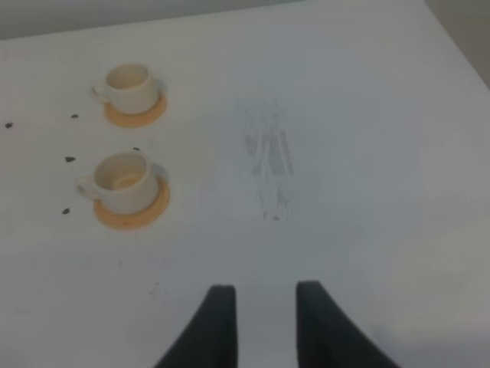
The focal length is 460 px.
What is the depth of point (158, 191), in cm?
44.1
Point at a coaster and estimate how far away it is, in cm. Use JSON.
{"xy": [136, 220], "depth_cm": 42.1}
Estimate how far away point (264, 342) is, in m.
0.341
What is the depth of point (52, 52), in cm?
62.9
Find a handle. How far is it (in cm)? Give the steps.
Location: (84, 184)
Edges: (81, 177), (89, 198)
Span in pixels = √((89 - 81)² + (198 - 177)²) = 22 px
Real span ≈ 2.2 cm
Depth = focal length · real span / span in pixels = 460 · 2.2 / 22 = 46.0 cm
